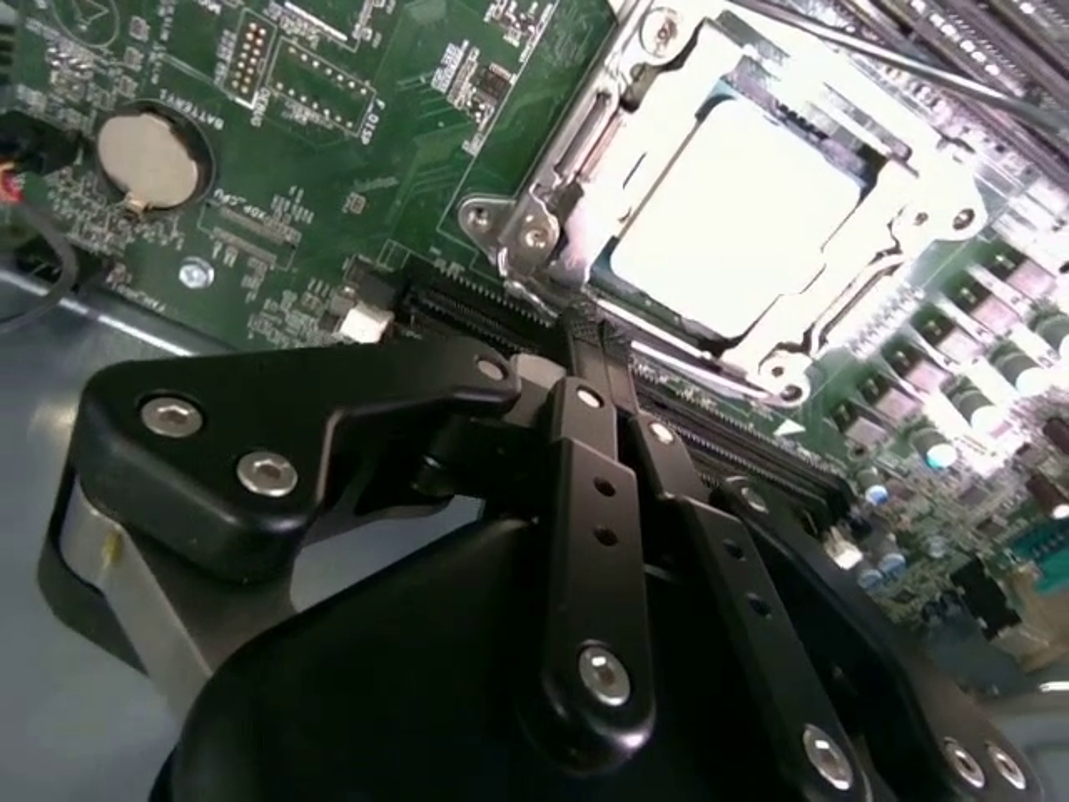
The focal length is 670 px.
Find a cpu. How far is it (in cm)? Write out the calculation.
Location: (744, 199)
Edge pixels: (677, 311), (799, 139)
Span in pixels = √((799 - 677)² + (311 - 139)²) = 211 px
Real span ≈ 4.3 cm
Depth = focal length × real span / span in pixels = 670 × 4.3 / 211 = 13.7 cm
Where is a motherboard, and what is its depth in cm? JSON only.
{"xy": [334, 151], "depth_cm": 14.1}
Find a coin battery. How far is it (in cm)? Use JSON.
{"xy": [147, 154], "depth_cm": 13.6}
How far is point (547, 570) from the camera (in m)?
0.074
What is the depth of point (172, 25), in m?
0.128
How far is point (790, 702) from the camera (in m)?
0.069
